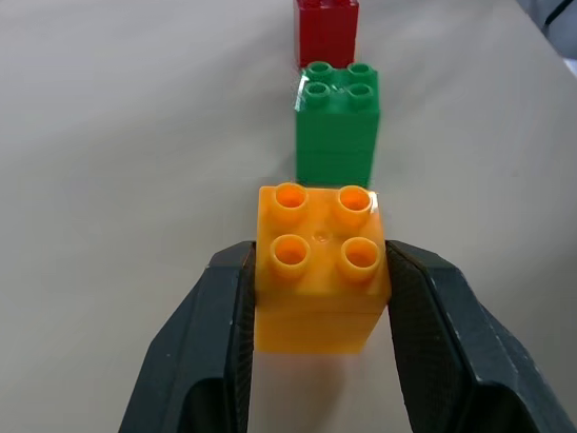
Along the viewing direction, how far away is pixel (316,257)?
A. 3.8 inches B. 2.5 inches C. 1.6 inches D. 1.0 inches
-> A
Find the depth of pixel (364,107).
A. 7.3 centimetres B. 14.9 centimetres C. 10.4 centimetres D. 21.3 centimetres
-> B
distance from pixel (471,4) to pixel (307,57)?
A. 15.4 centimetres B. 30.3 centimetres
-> A
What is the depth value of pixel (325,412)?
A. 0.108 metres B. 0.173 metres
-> A
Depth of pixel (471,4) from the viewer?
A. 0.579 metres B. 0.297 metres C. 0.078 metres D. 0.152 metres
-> B
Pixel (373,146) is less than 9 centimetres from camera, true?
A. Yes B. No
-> B
